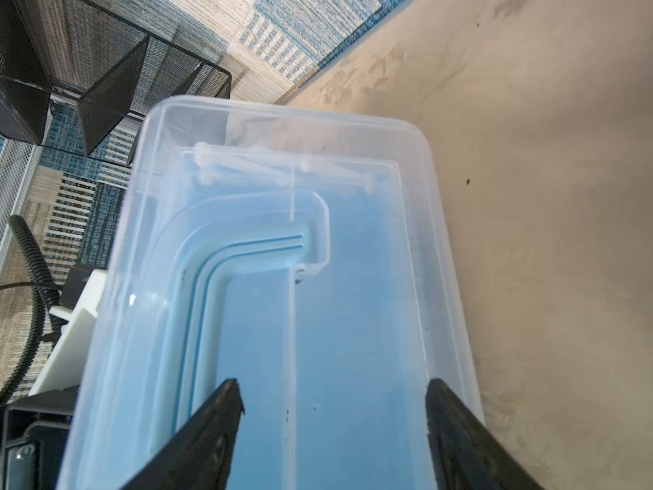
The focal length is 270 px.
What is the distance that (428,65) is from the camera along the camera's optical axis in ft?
0.772

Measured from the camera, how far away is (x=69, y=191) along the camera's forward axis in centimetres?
65.4

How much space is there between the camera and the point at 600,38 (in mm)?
145

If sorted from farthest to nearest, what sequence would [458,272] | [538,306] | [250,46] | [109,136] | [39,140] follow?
1. [109,136]
2. [39,140]
3. [250,46]
4. [458,272]
5. [538,306]

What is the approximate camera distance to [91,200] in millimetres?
675

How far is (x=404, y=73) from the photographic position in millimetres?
257

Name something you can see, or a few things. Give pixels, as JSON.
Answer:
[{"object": "blue handle", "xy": [207, 262]}]

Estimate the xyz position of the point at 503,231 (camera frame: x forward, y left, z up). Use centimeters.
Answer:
(16.5, -10.7, 0.8)

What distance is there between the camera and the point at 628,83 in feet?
0.434

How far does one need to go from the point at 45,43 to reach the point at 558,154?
76.1 cm

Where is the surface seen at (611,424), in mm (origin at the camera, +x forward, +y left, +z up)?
(118, -123, -73)

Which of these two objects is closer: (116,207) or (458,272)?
(458,272)

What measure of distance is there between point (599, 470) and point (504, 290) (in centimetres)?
7.9

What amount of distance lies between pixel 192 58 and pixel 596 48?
470mm

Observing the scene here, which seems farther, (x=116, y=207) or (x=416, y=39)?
(x=116, y=207)

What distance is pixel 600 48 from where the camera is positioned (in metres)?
0.144

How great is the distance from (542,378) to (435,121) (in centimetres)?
17.8

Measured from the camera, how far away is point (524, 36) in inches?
6.94
